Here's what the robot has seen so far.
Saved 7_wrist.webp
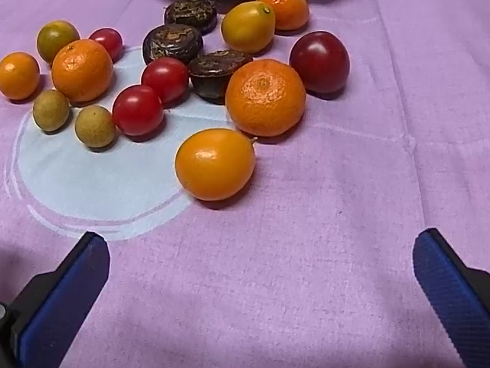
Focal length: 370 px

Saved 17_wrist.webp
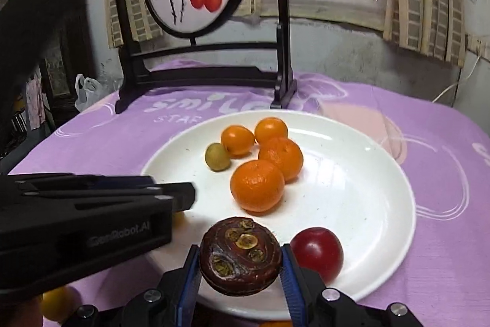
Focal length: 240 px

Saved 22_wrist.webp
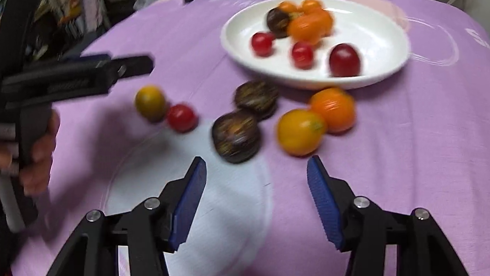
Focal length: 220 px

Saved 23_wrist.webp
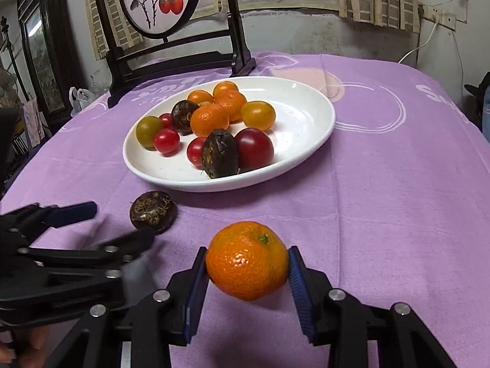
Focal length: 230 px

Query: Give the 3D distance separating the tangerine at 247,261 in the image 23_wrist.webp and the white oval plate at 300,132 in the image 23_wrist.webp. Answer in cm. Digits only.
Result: 19.0
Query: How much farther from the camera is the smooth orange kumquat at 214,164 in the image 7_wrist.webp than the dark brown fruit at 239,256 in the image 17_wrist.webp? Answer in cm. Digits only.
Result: 6.0
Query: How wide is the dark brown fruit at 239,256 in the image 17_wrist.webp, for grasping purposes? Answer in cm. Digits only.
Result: 4.0
